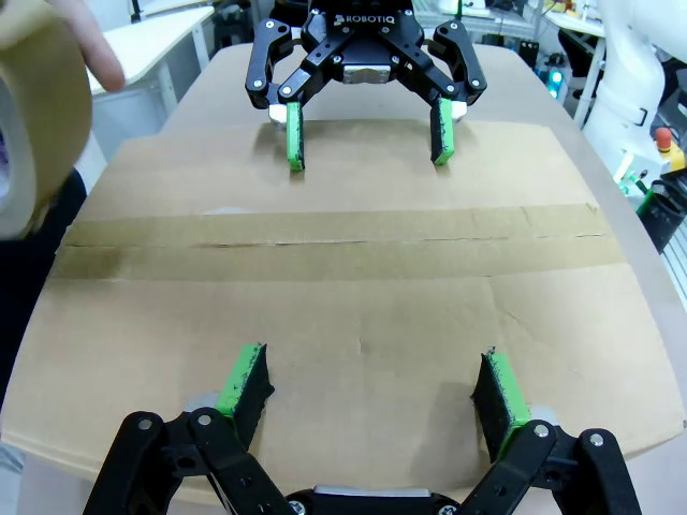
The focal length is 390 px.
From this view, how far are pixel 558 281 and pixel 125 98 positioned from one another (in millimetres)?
1653

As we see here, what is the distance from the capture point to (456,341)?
0.530 ft

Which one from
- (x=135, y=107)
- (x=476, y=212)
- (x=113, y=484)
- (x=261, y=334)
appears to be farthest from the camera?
(x=135, y=107)

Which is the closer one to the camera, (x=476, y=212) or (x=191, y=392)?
(x=191, y=392)

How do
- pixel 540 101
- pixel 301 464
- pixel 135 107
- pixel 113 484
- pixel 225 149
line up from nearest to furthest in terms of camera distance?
pixel 113 484
pixel 301 464
pixel 225 149
pixel 540 101
pixel 135 107

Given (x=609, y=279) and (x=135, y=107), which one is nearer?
(x=609, y=279)

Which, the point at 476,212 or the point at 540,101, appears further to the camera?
the point at 540,101

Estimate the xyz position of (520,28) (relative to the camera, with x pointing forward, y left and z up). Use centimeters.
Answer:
(123.4, -69.6, 92.7)

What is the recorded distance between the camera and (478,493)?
72 mm

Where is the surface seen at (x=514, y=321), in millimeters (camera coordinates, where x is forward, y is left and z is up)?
(166, -78, -27)

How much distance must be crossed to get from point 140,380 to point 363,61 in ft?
0.719

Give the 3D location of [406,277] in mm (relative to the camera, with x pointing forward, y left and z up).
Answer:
(185, -30, -7)

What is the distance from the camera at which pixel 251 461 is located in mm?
80

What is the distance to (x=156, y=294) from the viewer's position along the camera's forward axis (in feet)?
0.602

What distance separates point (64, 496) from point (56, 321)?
149 millimetres

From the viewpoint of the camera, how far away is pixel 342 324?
0.170m

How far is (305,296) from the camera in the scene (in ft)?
0.591

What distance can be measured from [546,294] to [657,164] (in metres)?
0.623

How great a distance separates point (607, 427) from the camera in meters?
0.124

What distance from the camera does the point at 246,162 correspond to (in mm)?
248

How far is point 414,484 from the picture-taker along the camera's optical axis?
12.4 centimetres

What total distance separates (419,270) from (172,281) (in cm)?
12.5
